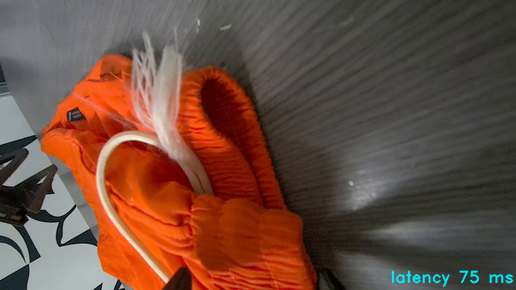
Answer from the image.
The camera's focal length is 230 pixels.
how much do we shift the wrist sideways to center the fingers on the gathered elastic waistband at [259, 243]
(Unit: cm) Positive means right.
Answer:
+0.3
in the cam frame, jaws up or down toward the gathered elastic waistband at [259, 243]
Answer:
up
